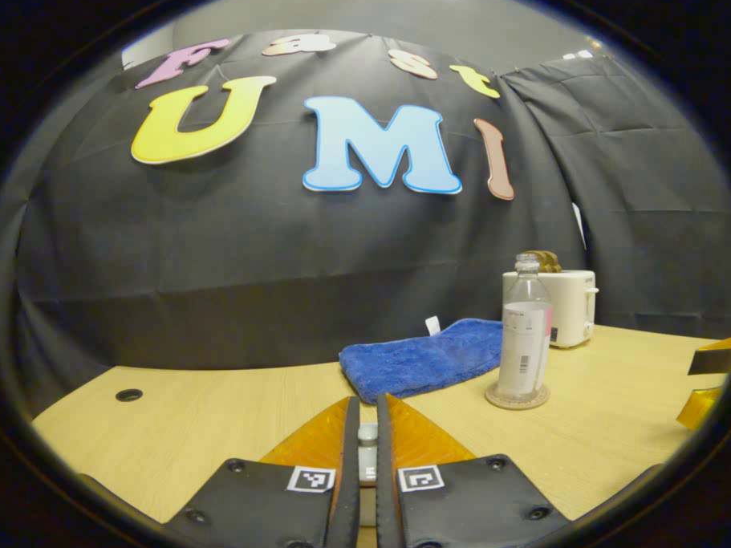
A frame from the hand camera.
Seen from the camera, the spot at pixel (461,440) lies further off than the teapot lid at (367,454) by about 12.6 cm.
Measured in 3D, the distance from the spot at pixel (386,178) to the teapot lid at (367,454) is 54.7 cm.
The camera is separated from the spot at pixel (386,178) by 52.1 cm.
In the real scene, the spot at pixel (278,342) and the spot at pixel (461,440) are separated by 37.1 cm, point to point.
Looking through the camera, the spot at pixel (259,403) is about 30.8 cm away.
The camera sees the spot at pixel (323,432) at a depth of 9.2 cm.
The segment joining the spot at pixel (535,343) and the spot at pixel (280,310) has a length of 41.5 cm.
